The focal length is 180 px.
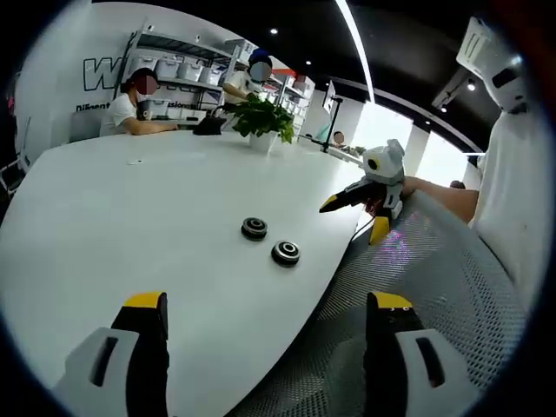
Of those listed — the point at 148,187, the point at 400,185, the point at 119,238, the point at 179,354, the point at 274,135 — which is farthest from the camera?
the point at 274,135

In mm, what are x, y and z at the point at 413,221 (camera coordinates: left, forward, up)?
(-241, 253, -19)

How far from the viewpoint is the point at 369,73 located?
260.1cm

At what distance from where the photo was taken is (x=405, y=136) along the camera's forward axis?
414.6 centimetres

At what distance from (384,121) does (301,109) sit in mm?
2616

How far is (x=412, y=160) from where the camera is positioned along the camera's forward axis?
421.1 cm

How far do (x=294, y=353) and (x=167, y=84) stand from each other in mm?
3042

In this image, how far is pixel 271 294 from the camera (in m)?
0.211

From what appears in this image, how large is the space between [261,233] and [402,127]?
599.4 centimetres

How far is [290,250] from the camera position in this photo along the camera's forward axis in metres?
0.269

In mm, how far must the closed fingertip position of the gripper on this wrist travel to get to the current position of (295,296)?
116

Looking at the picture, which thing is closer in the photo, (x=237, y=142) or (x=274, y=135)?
(x=274, y=135)

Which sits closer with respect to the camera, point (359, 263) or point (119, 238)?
point (119, 238)

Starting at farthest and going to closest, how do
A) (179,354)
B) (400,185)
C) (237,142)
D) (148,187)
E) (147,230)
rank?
(237,142)
(148,187)
(400,185)
(147,230)
(179,354)

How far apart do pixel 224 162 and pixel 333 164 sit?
37.30 inches

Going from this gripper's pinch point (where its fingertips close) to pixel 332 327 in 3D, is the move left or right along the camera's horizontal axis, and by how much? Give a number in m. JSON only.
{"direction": "right", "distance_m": 0.068}

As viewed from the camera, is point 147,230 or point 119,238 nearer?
point 119,238

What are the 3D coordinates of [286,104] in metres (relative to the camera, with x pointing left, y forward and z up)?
(-0.267, 3.647, 2.396)

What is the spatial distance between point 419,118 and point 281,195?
19.257 ft

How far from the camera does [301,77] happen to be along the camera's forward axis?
403.0 centimetres

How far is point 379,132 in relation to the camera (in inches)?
178.83

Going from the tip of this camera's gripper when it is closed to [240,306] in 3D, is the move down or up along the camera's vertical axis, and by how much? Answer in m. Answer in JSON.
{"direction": "down", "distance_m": 0.047}

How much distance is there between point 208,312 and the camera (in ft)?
0.539

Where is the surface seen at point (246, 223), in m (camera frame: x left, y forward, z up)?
(0.046, 0.297, -0.020)

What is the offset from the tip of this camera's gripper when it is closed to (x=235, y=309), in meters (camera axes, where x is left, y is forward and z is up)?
(0.046, 0.062, -0.049)

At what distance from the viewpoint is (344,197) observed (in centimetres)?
34.6

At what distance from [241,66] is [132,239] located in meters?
3.218
